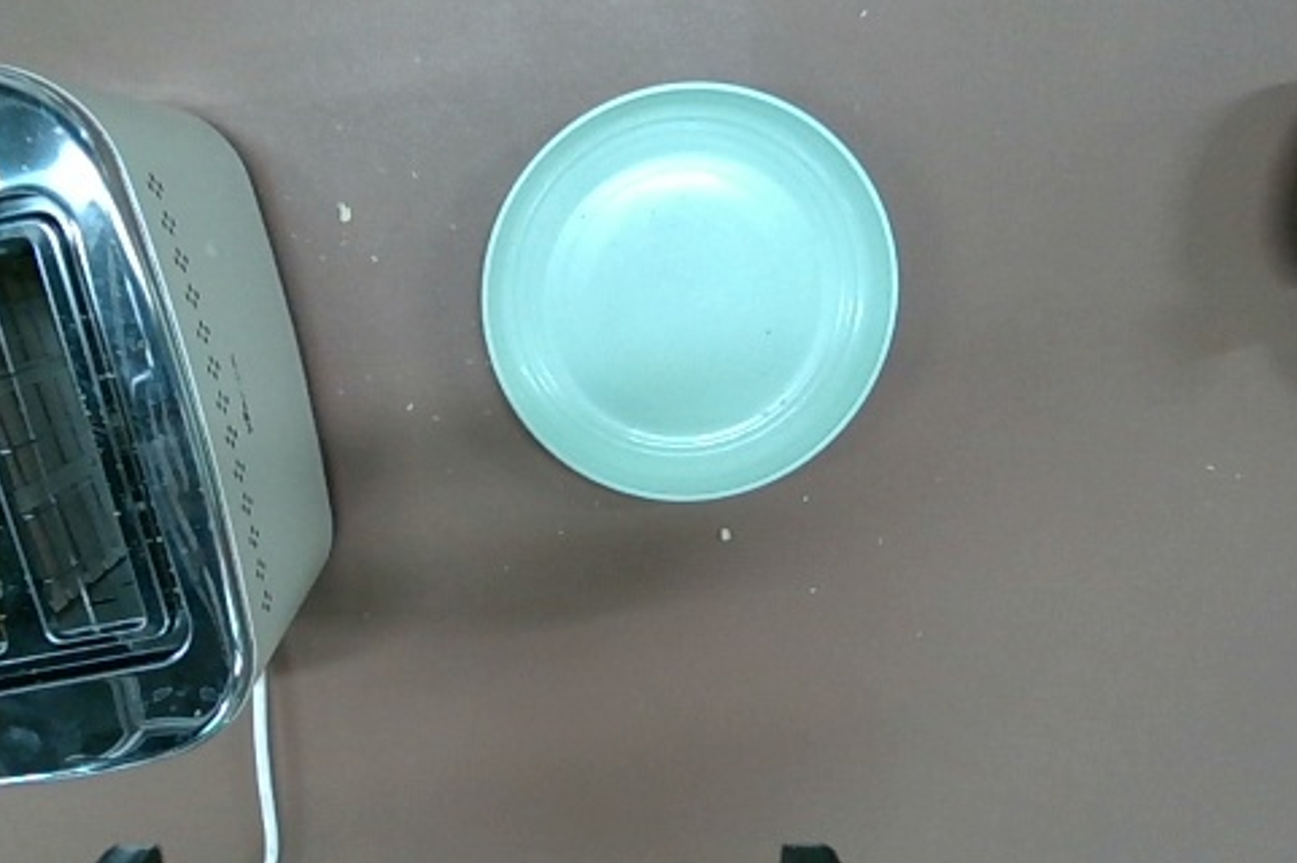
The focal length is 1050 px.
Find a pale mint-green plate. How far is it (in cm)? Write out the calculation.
Position in the image: (691, 287)
Endpoints: (690, 84), (690, 500)
Apparent span = 500 - 84 = 416 px
Physical span ~ 19.9 cm
Distance = focal length * physical span / apparent span = 1050 * 19.9 / 416 = 50.2 cm
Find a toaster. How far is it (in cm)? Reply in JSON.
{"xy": [57, 244], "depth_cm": 33.7}
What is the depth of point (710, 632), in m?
0.571
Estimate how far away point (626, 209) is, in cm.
50.6
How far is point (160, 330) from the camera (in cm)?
34.7
